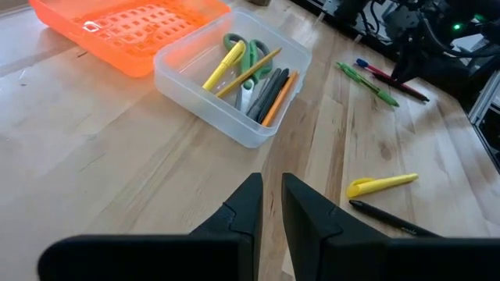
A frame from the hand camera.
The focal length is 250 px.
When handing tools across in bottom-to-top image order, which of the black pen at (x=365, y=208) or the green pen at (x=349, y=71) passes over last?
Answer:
The green pen.
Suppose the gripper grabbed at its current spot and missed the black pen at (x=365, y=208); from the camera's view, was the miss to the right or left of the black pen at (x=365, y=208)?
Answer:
Left.
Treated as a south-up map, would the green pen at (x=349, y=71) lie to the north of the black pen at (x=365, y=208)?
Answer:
No.
